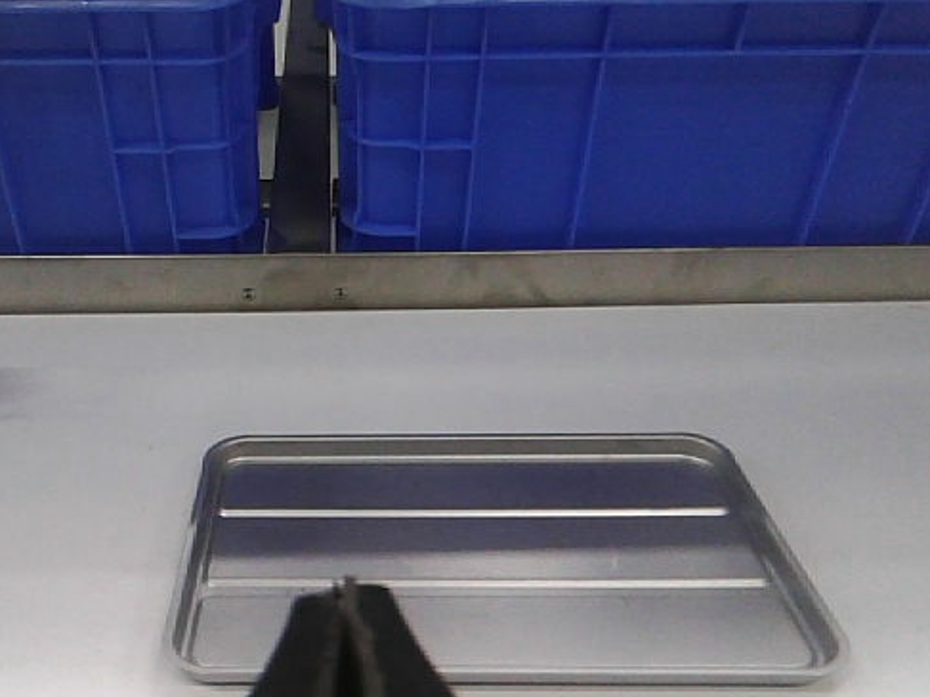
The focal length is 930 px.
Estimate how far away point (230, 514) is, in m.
0.396
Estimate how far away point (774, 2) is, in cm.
45.5
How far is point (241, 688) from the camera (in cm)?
31.9
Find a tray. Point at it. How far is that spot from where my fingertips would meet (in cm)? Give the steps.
Where the fingertips would meet: at (345, 659), depth ≈ 11.7 cm
Tray: at (505, 539), depth ≈ 37.7 cm
Ahead = object depth - fingertip depth = 37.7 - 11.7 = 26.0 cm
Right of the fingertips ≈ 6.6 cm
Down from the fingertips ≈ 2.2 cm
Total distance = sqrt(ahead^2 + right^2 + down^2) = sqrt(26.0^2 + 6.6^2 + 2.2^2) = 26.9 cm
